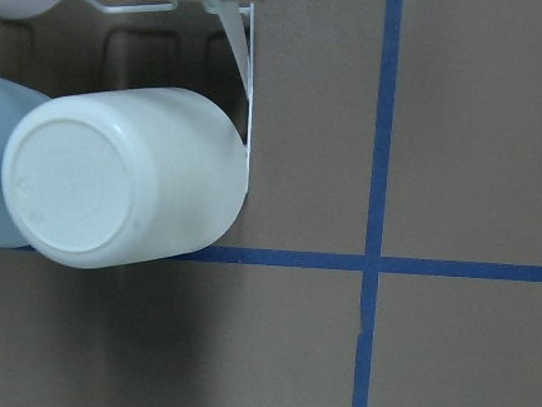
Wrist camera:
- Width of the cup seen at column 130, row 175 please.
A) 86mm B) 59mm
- B
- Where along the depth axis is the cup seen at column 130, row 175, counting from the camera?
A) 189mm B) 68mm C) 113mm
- A
